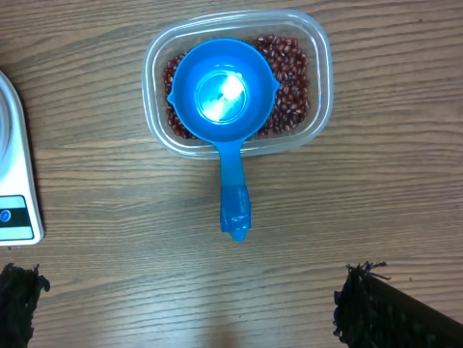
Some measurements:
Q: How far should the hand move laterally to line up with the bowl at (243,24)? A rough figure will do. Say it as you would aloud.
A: right by four centimetres
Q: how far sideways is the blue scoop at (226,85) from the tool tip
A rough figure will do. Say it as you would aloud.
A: right by three centimetres
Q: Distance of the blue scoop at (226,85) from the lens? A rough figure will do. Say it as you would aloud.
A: thirty centimetres
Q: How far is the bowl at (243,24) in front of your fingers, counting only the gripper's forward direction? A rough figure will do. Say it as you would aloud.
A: twenty-two centimetres
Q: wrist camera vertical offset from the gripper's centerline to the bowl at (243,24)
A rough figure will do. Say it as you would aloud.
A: up by eight centimetres
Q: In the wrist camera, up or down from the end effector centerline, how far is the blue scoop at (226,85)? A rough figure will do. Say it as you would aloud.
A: up by two centimetres
